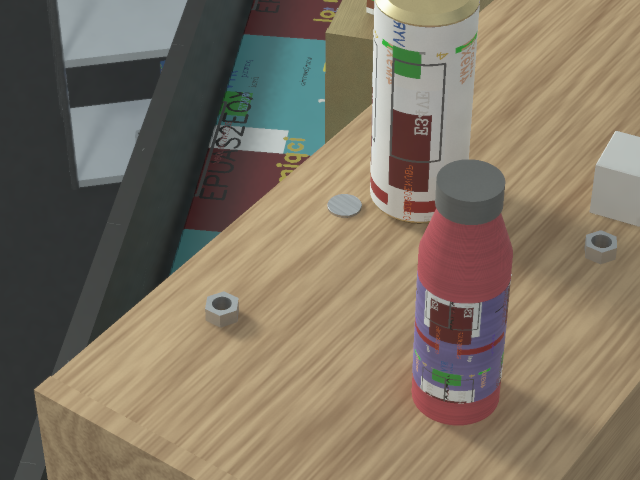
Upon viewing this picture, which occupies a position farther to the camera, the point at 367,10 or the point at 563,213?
the point at 367,10

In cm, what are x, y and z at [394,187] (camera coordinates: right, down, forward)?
(4.0, -2.8, 90.7)

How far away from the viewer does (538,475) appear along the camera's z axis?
2.573 ft

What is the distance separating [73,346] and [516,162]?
1.788ft

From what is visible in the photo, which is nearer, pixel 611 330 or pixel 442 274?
pixel 442 274

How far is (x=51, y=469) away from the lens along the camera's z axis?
0.860 m

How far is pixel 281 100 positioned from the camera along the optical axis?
73.58 inches

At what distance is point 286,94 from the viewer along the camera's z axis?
187.8 cm

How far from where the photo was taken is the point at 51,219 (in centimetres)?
282.3

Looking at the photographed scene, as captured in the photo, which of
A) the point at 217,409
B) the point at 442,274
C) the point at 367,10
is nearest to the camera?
the point at 442,274

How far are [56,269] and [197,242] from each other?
3.563 feet

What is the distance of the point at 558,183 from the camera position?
3.118ft

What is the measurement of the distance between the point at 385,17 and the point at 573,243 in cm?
16.6

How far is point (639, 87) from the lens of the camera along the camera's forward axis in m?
1.021

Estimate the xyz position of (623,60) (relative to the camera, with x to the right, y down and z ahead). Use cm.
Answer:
(18.6, -11.0, 104.3)

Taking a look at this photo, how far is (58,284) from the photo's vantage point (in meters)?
2.699

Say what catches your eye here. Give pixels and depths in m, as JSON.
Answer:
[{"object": "nut", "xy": [598, 242], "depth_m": 0.907}, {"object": "coin", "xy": [344, 206], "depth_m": 0.932}]

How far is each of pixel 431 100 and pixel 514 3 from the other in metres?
0.251
